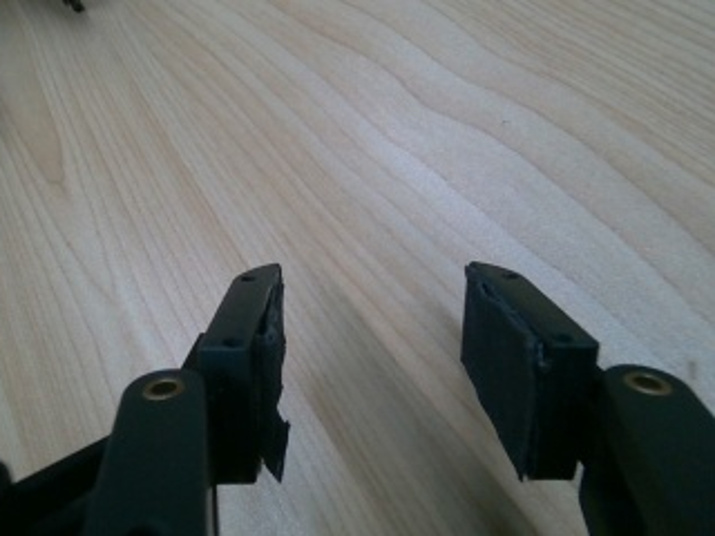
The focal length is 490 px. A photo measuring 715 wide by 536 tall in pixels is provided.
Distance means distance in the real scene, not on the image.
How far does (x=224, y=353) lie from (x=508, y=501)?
0.229 feet

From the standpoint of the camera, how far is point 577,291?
117 millimetres

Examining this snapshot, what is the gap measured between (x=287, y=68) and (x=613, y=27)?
0.10 m

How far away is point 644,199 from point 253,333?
0.343ft

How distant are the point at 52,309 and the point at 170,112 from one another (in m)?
0.07

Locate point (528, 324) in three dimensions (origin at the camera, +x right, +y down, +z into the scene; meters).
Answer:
(0.025, 0.008, 0.073)

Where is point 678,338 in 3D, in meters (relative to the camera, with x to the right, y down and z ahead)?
(0.070, 0.015, 0.110)

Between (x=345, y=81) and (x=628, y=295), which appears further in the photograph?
(x=345, y=81)

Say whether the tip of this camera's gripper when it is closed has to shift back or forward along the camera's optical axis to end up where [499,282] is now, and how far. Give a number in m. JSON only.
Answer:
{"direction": "back", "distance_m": 0.026}

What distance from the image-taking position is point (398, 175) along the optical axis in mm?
138

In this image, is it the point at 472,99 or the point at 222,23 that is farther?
the point at 222,23

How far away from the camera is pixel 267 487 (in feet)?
0.36

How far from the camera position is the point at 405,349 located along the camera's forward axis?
117 mm

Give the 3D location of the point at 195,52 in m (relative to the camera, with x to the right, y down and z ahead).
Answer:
(-0.059, -0.078, 0.172)

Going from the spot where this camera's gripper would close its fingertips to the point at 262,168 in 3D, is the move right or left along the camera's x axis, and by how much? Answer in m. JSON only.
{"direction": "left", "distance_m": 0.032}

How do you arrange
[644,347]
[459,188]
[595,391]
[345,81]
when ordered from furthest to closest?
[345,81] > [459,188] > [644,347] > [595,391]

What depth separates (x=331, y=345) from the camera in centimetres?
12.0

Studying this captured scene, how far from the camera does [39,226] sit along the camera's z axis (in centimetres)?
15.1

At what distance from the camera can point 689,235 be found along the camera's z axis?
0.12 metres

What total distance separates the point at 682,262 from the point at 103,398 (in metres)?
0.15

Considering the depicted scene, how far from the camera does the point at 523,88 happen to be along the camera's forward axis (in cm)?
14.3

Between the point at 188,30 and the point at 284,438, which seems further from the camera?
the point at 188,30

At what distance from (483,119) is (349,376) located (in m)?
0.08

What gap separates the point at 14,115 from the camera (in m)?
0.18

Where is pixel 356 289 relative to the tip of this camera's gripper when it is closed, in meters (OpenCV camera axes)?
(-0.003, -0.001, 0.013)

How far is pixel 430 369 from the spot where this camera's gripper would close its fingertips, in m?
0.02

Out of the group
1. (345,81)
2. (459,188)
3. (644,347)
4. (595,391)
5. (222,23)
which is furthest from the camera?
(222,23)
